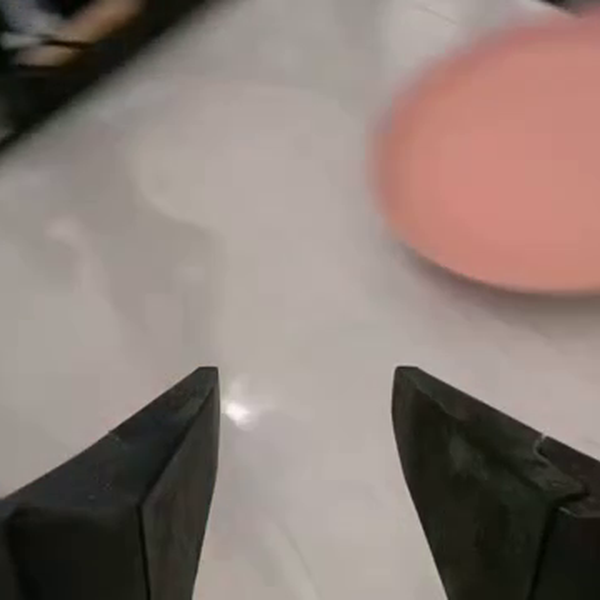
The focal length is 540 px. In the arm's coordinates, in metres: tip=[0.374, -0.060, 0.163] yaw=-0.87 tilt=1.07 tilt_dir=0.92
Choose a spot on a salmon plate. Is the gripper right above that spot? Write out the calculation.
Salmon plate: pixel (575, 142)
Where the gripper would land: (423, 571)
Offset right in the picture ~ 0.127 m
Offset up in the picture ~ 0.211 m
Picture right, in the arm's axes = (cos(yaw), sin(yaw)) = (cos(-0.87), sin(-0.87)) = (0.645, -0.764)
Picture up, in the arm's axes = (-sin(yaw), cos(yaw)) = (0.764, 0.645)
Move = offset right * picture right + offset up * picture up = 0.127 * (0.645, -0.764) + 0.211 * (0.764, 0.645) = (0.243, 0.039) m
New position = tip + move = (0.374, -0.060) + (0.243, 0.039) = (0.617, -0.021) m
Distance to move = sqrt(0.243**2 + 0.039**2) = 0.246 m
Lined up (within 0.02 m)? 0.246 >= 0.02, so no
